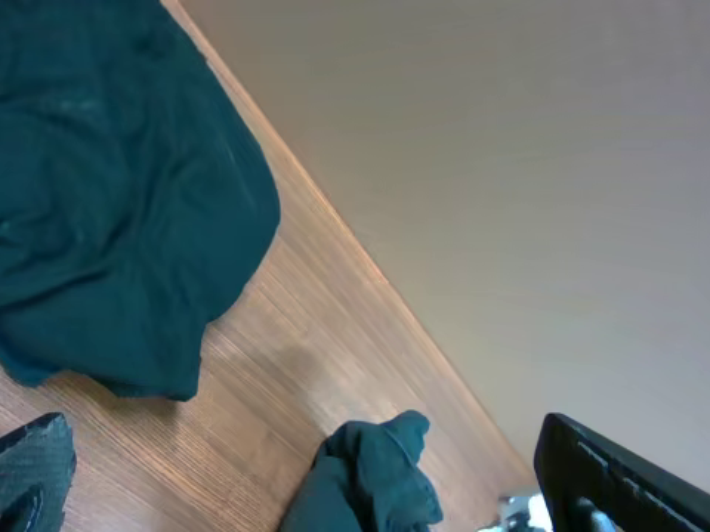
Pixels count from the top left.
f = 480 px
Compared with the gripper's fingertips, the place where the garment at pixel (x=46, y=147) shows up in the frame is higher.
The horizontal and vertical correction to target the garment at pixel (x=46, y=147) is 16.2 centimetres left and 0.9 centimetres up.
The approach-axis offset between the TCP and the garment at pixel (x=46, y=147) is 22.8 centimetres.
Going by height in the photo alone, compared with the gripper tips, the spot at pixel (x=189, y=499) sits lower.
